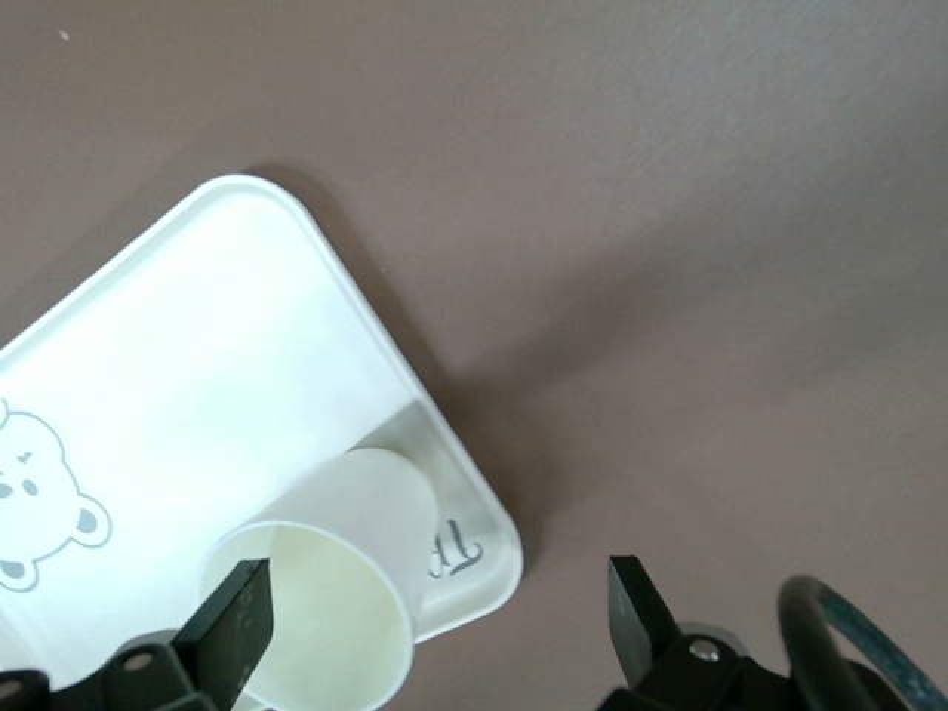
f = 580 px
to point at the tray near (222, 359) how must the gripper move in left right and up down -> left: 4.1 in, up: 1.9 in
How far do the arm's fingertips sit from the cup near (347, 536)? -> about 1.3 in
Ignoring left-right and up-down, how far ahead of the fingers along the tool axis is the tray? -> about 4.0 in
